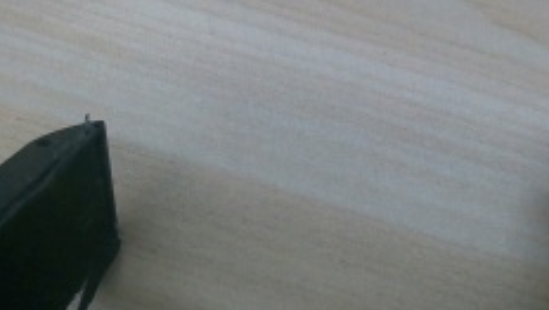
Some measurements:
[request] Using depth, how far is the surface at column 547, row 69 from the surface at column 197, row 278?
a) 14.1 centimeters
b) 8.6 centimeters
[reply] b)
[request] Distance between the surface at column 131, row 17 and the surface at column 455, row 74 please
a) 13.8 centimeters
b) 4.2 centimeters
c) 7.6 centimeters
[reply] c)
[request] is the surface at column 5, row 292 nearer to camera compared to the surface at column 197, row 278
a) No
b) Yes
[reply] b)
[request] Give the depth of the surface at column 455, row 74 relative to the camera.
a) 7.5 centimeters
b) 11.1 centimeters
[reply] b)
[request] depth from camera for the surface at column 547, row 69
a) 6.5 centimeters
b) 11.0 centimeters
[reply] b)
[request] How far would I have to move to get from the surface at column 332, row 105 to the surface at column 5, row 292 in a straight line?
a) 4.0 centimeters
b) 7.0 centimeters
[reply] b)
